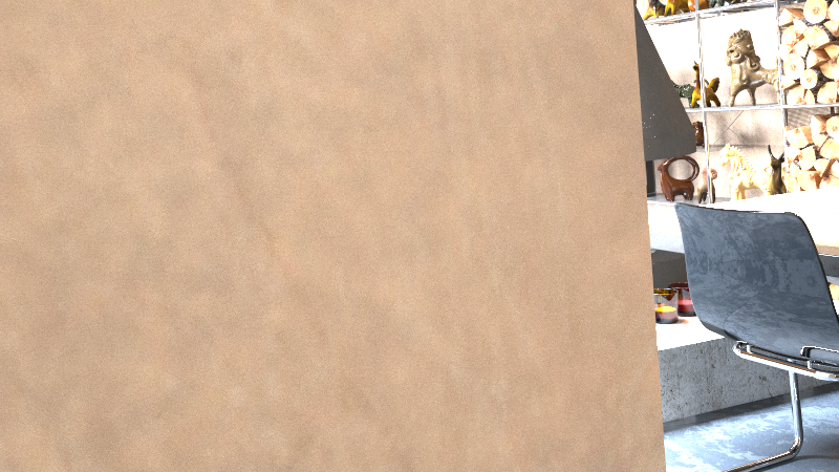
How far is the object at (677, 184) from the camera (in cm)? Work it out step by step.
Opposite edges: (674, 156), (674, 200)
Physical span ≈ 27.8 cm
Span in the image = 200 - 156 = 44 px
Focal length ≈ 930 px
Depth = focal length * physical span / span in the image = 930 * 27.8 / 44 = 587.6 cm
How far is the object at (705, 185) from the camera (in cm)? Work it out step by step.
Opposite edges: (711, 168), (705, 202)
Physical span ≈ 20.8 cm
Span in the image = sqrt((711 - 705)^2 + (202 - 168)^2) = 35 px
Depth = focal length * physical span / span in the image = 930 * 20.8 / 35 = 552.7 cm
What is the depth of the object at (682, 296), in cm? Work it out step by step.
Opposite edges: (678, 282), (686, 316)
Physical span ≈ 13.7 cm
Span in the image = sqrt((686 - 678)^2 + (316 - 282)^2) = 35 px
Depth = focal length * physical span / span in the image = 930 * 13.7 / 35 = 364.0 cm
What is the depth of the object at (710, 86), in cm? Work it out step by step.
Opposite edges: (696, 61), (696, 106)
Physical span ≈ 26.9 cm
Span in the image = 106 - 61 = 45 px
Depth = focal length * physical span / span in the image = 930 * 26.9 / 45 = 555.9 cm
